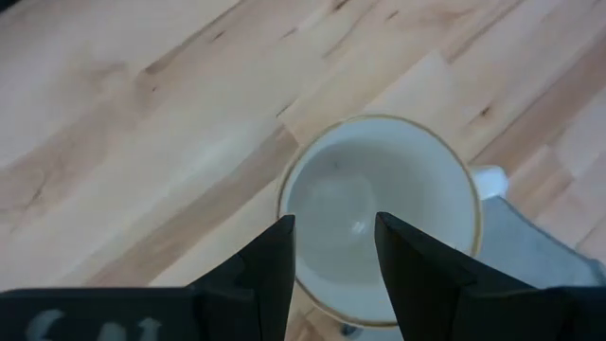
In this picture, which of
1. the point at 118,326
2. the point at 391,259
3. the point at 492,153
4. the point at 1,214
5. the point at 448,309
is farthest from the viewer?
the point at 492,153

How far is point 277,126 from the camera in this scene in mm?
251

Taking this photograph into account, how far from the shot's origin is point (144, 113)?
0.785 feet

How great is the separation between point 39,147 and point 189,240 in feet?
0.432

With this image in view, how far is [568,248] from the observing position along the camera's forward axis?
0.267 meters

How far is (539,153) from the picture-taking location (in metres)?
0.278

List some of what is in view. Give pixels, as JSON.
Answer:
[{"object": "cream mug", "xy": [358, 194]}]

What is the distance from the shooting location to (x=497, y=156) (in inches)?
10.74

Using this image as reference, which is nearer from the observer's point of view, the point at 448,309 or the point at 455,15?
the point at 448,309

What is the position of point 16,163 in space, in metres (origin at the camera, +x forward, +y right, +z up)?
(0.225, -0.215, 0.008)

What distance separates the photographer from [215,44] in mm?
250

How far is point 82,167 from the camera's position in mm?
231

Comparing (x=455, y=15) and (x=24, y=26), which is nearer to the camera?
(x=24, y=26)

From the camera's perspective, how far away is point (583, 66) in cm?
29.0

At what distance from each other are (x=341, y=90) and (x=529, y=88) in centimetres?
17.9

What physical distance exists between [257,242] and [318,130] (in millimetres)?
184

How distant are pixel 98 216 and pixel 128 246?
0.032 metres

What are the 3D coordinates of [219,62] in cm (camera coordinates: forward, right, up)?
(24.9, -7.1, 9.0)
